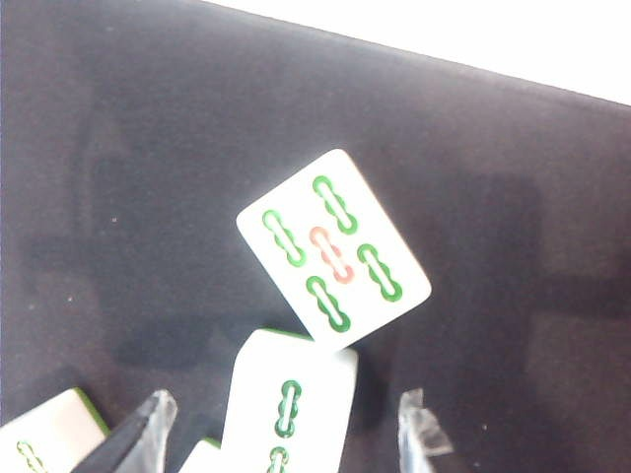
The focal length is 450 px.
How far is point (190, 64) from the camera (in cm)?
13.2
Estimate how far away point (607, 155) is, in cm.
12.1
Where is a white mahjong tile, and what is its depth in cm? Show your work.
Pixel: (320, 234)
Opposite edges: (286, 181), (380, 326)
Size in the image = sqrt((380 - 286)^2 + (326 - 181)^2) = 173 px
Actual size: about 4.4 cm
Depth = focal length * actual size / size in the image = 450 * 4.4 / 173 = 11.4 cm
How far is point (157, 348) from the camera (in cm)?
14.7
